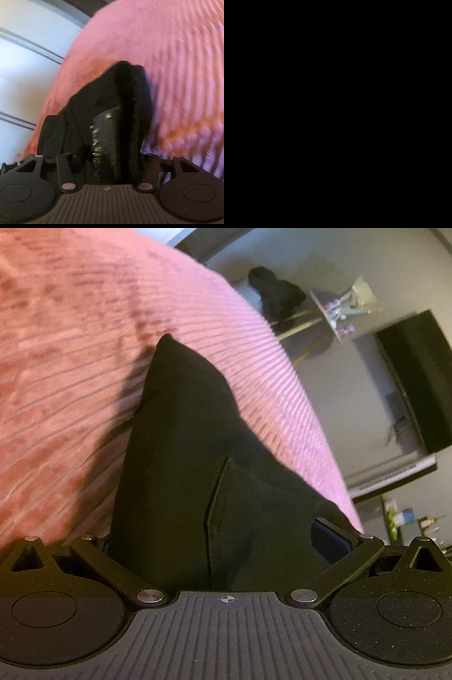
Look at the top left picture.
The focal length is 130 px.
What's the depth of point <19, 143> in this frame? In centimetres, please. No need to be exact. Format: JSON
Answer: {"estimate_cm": 124}
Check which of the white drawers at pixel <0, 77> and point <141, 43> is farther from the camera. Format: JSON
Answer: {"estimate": "white drawers at pixel <0, 77>"}
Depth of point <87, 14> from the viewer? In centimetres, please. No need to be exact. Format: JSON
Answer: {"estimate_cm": 218}
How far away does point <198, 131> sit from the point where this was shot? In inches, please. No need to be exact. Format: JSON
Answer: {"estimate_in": 4}
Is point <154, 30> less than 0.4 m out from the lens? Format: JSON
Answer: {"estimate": true}
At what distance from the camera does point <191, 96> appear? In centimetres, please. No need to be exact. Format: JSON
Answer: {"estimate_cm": 13}
